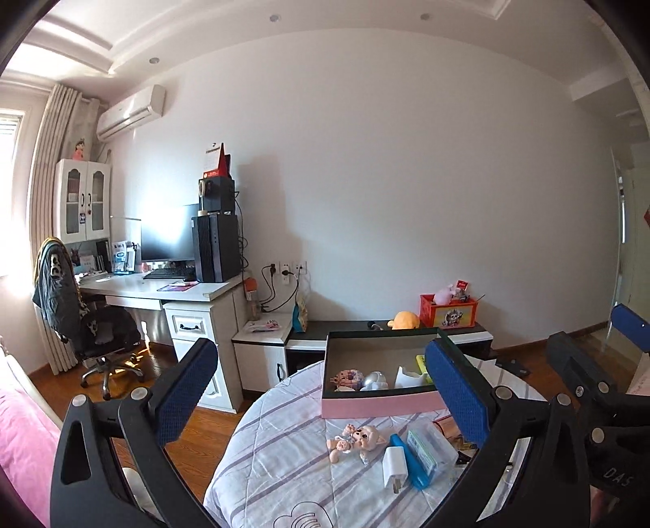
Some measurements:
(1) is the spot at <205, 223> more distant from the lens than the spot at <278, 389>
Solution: Yes.
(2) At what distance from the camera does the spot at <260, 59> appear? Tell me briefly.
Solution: Approximately 1.4 metres.
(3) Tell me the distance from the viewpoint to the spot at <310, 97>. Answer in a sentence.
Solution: That's 1.4 metres.
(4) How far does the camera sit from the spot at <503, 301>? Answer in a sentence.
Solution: That's 1.5 metres.
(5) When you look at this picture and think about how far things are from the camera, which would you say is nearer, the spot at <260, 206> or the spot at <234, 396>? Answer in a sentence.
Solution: Pretty sure it's the spot at <234, 396>.
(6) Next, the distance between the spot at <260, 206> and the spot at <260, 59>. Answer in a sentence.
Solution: I'd say 1.2 metres.
